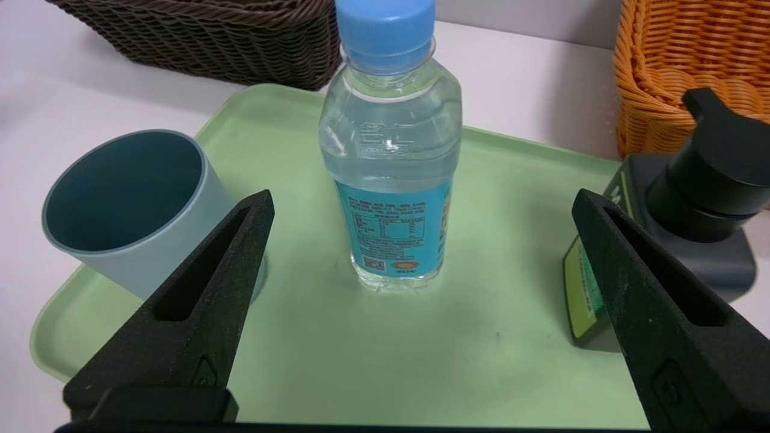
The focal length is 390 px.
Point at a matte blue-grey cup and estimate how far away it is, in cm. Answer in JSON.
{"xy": [137, 200], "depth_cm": 21.3}
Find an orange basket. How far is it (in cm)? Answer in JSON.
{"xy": [693, 42], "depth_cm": 33.0}
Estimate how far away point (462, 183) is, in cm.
29.9
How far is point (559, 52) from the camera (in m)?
0.385
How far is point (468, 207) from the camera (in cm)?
28.6
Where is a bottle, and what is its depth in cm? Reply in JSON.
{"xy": [391, 116], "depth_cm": 14.3}
